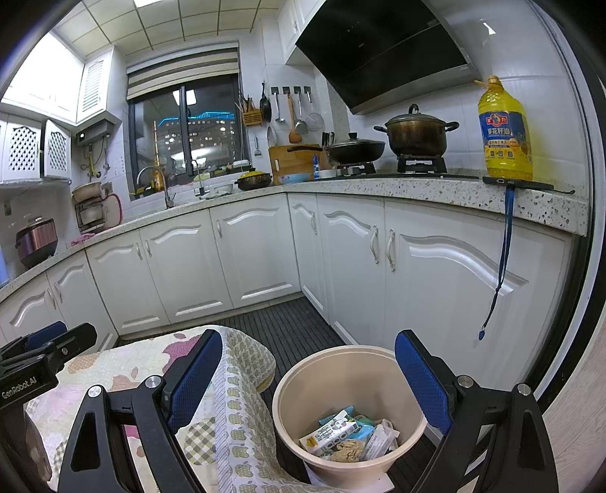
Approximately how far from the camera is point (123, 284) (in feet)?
3.755

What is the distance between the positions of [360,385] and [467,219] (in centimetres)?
40.8

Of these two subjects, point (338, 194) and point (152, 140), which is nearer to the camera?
point (338, 194)

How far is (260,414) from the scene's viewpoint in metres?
0.330

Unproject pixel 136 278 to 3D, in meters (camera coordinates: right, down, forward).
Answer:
(-1.028, 0.064, 1.169)

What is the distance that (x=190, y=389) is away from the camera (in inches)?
3.12

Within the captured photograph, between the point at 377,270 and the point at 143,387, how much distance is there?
64.5cm

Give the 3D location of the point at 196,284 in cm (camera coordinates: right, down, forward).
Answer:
(-65.8, 9.9, 133.0)

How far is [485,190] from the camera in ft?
0.797

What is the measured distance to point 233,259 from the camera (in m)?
1.365

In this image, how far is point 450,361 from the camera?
412mm

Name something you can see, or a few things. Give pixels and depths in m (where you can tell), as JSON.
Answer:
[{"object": "dark floor mat", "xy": [295, 326], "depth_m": 1.289}, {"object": "yellow oil bottle", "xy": [506, 128]}, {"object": "speckled counter", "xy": [436, 191], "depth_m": 0.342}, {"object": "beige bin", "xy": [350, 410]}, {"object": "trash", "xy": [350, 436], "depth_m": 0.391}]

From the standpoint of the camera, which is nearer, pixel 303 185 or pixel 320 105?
pixel 303 185

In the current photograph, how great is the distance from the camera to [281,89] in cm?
131.7

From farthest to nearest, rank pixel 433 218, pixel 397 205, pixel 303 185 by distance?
pixel 303 185, pixel 397 205, pixel 433 218

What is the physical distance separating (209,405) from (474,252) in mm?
485

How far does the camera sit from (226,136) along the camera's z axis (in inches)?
63.89

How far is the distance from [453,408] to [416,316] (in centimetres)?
51.1
